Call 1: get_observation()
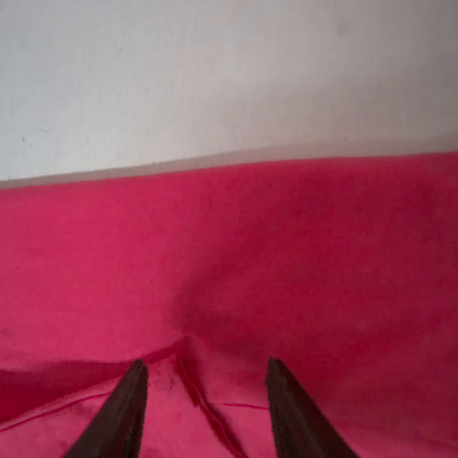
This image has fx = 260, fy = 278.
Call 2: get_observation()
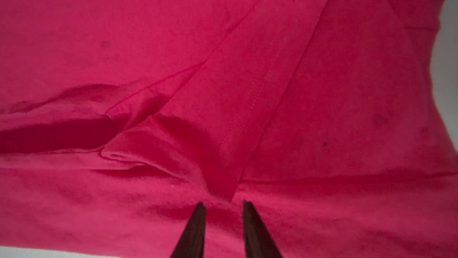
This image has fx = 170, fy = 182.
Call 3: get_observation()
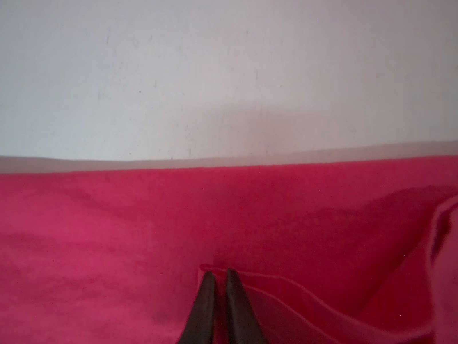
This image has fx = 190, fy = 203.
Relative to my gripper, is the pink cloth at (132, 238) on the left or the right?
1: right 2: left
2
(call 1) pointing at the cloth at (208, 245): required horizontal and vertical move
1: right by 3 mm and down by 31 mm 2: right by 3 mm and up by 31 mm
2
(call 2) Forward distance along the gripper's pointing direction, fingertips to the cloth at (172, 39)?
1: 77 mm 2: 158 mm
1
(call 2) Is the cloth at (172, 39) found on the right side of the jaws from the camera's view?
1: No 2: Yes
1
